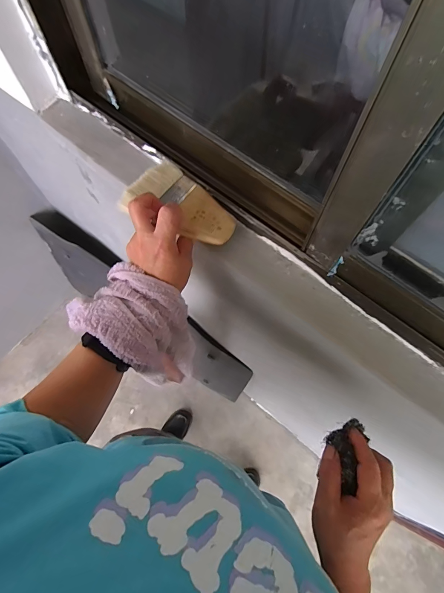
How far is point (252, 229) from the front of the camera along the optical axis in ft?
1.397

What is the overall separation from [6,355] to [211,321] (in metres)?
1.156

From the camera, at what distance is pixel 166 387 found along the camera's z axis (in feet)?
4.606

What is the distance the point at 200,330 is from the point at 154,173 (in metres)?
0.445

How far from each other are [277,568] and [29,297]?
58.01 inches

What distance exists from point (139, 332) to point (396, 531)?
1424 millimetres

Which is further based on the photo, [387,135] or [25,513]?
[387,135]

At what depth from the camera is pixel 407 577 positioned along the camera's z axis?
1.161m

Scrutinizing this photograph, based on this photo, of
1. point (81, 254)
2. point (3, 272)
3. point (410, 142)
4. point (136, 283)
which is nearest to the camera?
point (410, 142)

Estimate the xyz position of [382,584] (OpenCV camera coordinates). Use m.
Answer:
(0.586, 1.053, 1.195)

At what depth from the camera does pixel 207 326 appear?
2.535 ft

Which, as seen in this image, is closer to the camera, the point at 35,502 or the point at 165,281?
the point at 35,502

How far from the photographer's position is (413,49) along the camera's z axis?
177 millimetres

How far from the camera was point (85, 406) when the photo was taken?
36.7cm

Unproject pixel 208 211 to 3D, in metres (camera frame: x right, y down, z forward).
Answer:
(-0.017, -0.108, 0.415)

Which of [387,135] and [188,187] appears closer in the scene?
[387,135]

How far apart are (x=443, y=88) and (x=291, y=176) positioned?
0.304 m

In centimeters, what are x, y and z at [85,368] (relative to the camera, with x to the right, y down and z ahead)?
(-15.2, 8.0, 36.4)

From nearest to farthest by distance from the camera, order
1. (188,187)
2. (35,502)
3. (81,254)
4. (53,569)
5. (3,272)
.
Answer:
(53,569)
(35,502)
(188,187)
(81,254)
(3,272)

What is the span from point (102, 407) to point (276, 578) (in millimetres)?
262

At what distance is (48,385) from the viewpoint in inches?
13.92

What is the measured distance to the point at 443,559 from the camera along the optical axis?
1.187 meters

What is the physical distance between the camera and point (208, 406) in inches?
51.71
